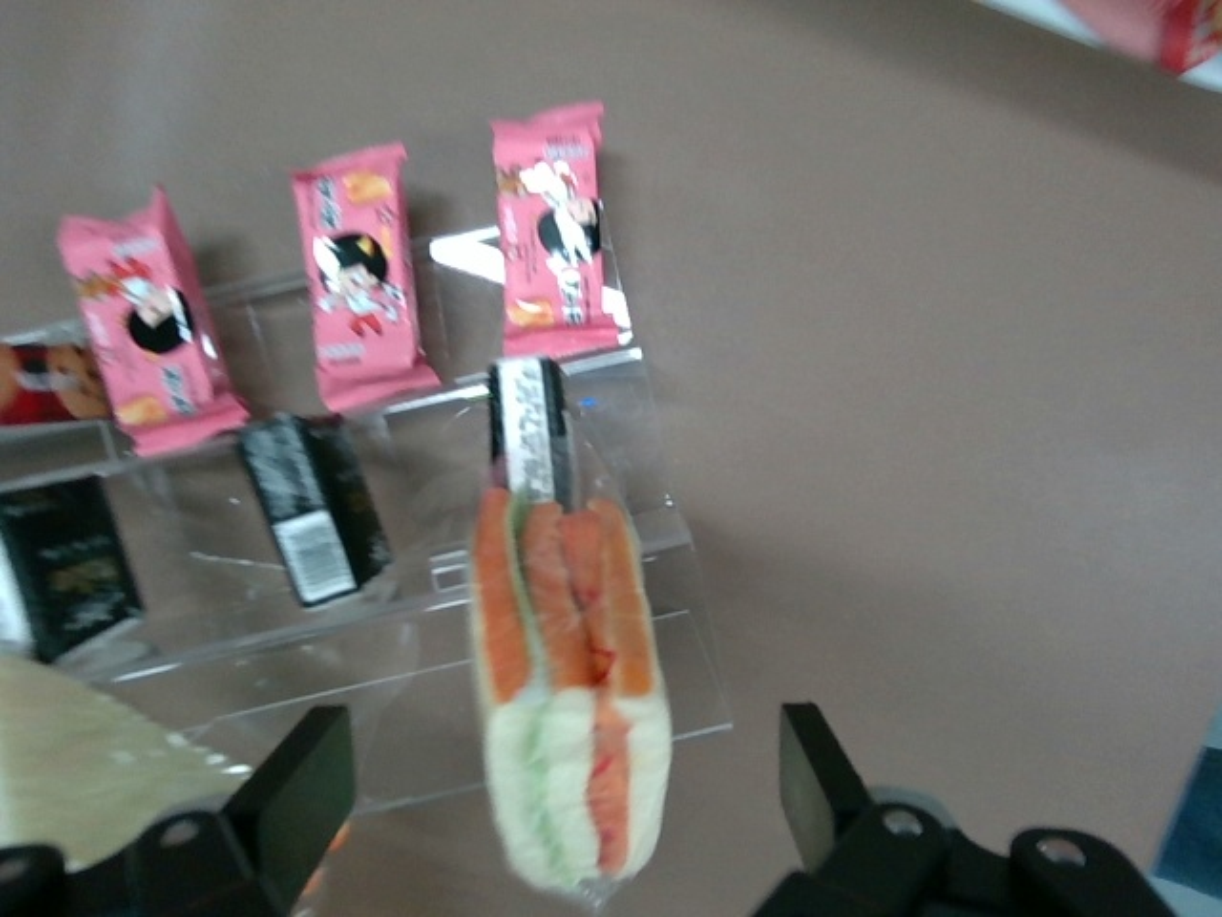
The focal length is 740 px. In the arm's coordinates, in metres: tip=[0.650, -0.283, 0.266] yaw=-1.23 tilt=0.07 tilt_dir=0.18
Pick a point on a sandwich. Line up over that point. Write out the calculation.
Sandwich: pixel (566, 667)
Going straight down, the gripper lands at: (579, 673)
Offset right in the image ~ -0.003 m
Offset up in the image ~ 0.000 m
Image right, in the arm's axes = (cos(yaw), sin(yaw)) = (cos(-1.23), sin(-1.23)) = (0.334, -0.942)
Image up, in the arm's axes = (-sin(yaw), cos(yaw)) = (0.942, 0.334)
Move = offset right * image right + offset up * image up = -0.003 * (0.334, -0.942) + 0.000 * (0.942, 0.334) = (-0.001, 0.003) m
Goal = tip + move = (0.650, -0.283) + (-0.001, 0.003) = (0.649, -0.280) m
Length of the move = sqrt((-0.001)**2 + 0.003**2) = 0.003 m
Lined up already (within 0.02 m)? 0.003 < 0.02, so yes
